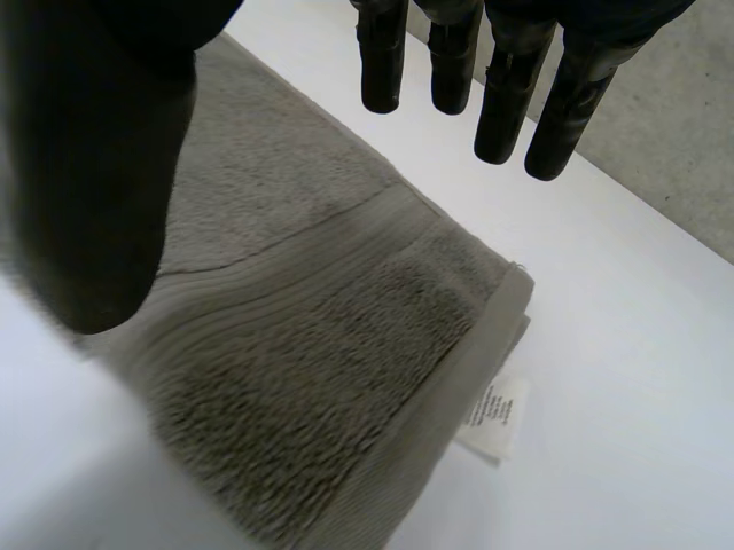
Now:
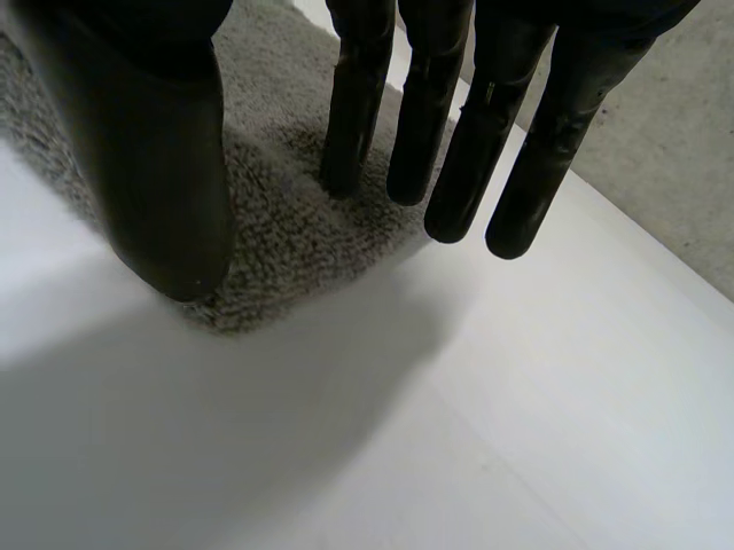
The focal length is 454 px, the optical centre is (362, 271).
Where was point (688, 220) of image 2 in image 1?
[668, 172]
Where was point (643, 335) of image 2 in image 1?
[570, 305]
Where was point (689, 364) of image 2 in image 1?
[623, 330]
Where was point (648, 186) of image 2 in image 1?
[624, 139]
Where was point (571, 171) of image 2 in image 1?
hidden
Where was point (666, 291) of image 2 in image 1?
[624, 253]
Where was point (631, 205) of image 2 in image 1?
[608, 161]
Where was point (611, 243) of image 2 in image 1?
[567, 207]
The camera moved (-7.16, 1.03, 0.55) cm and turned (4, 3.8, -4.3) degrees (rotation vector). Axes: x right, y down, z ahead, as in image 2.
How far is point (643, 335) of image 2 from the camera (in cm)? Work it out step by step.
Match in image 1: (570, 305)
Lens distortion: small
Without the rotation = (570, 305) rotated by (-4, -3.8, 4.3) degrees = (532, 350)
Parallax in x = 532 − 643 = -111 px
Pixels from centre = 532 − 362 = 170 px
Depth = (focal length × move right − pixels from centre × move ahead) ÷ parallax = (454 × (-7.16) − 170 × 0.55) ÷ (-111) = (-3250.64 − 93.5) ÷ (-111) = -3344.14 ÷ (-111) = 30.1 cm
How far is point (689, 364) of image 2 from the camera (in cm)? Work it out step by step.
Match in image 1: (623, 330)
Lens distortion: small
Without the rotation = (623, 330) rotated by (-4, -3.8, 4.3) degrees = (581, 378)
Parallax in x = 581 − 689 = -108 px
Pixels from centre = 581 − 362 = 219 px
Depth = (focal length × move right − pixels from centre × move ahead) ÷ parallax = (454 × (-7.16) − 219 × 0.55) ÷ (-108) = (-3250.64 − 120.45) ÷ (-108) = -3371.09 ÷ (-108) = 31.2 cm
